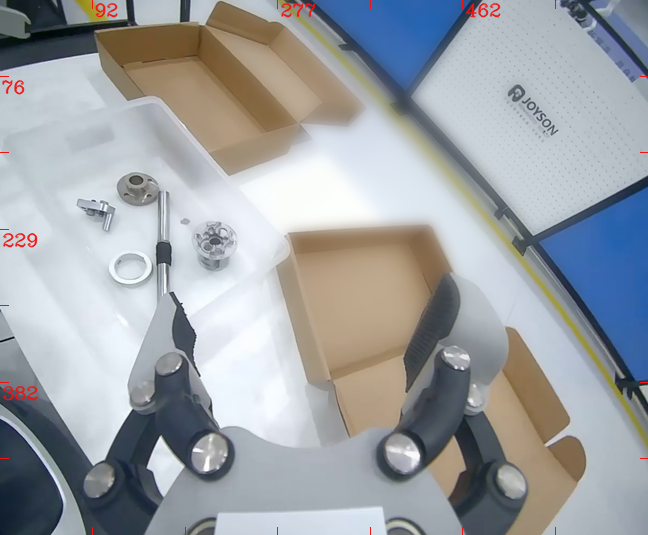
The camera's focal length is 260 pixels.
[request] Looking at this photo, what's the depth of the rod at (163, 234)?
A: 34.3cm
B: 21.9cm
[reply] A
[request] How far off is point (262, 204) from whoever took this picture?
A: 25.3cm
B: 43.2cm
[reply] B
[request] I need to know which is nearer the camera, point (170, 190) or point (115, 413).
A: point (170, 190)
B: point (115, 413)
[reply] B
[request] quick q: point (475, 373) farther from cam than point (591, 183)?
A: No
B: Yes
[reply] A
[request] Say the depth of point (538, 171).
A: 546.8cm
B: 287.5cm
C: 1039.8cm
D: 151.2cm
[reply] D
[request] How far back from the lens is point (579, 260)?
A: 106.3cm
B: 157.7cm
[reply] B
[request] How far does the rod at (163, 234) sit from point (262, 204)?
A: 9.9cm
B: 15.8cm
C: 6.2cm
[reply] B
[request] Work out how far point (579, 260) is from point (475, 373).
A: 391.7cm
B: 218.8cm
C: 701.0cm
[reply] B
